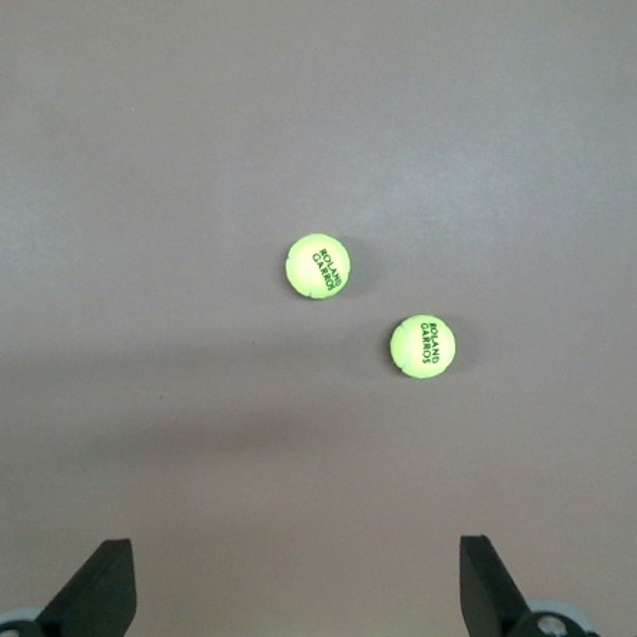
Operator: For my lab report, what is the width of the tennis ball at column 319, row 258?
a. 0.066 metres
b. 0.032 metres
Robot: a
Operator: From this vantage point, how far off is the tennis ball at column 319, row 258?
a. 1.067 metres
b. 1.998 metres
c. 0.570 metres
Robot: c
